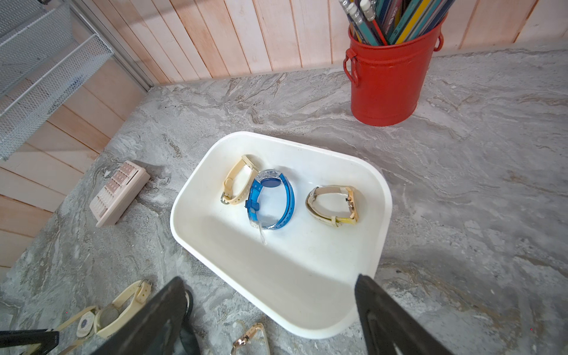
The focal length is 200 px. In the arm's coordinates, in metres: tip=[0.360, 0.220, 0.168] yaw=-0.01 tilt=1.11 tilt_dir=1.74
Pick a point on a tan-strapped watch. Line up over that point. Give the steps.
Tan-strapped watch: pixel (334, 221)
Going straight down, the gripper lands at: (320, 307)
Offset right in the picture ~ 0.028 m
Offset up in the picture ~ 0.081 m
Picture right, in the arm's axes = (cos(yaw), sin(yaw)) = (cos(-0.01), sin(-0.01)) = (1.000, -0.010)
Picture up, in the arm's axes = (-sin(yaw), cos(yaw)) = (0.010, 1.000)
Move = offset right * picture right + offset up * picture up = 0.028 * (1.000, -0.010) + 0.081 * (0.010, 1.000) = (0.029, 0.081) m
Target = tip + move = (0.360, 0.220) + (0.029, 0.081) = (0.389, 0.301) m
Distance to move = sqrt(0.029**2 + 0.081**2) = 0.086 m
Already lined up (within 0.02 m)? 0.086 >= 0.02, so no
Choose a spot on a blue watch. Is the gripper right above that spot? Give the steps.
Blue watch: pixel (269, 178)
Going straight down, the gripper lands at: (320, 307)
Offset right in the picture ~ -0.049 m
Offset up in the picture ~ 0.146 m
Picture right, in the arm's axes = (cos(yaw), sin(yaw)) = (cos(-0.01), sin(-0.01)) = (1.000, -0.010)
Picture up, in the arm's axes = (-sin(yaw), cos(yaw)) = (0.010, 1.000)
Move = offset right * picture right + offset up * picture up = -0.049 * (1.000, -0.010) + 0.146 * (0.010, 1.000) = (-0.048, 0.146) m
Target = tip + move = (0.360, 0.220) + (-0.048, 0.146) = (0.312, 0.366) m
Distance to move = sqrt((-0.048)**2 + 0.146**2) = 0.154 m
Lined up (within 0.02 m)? 0.154 >= 0.02, so no
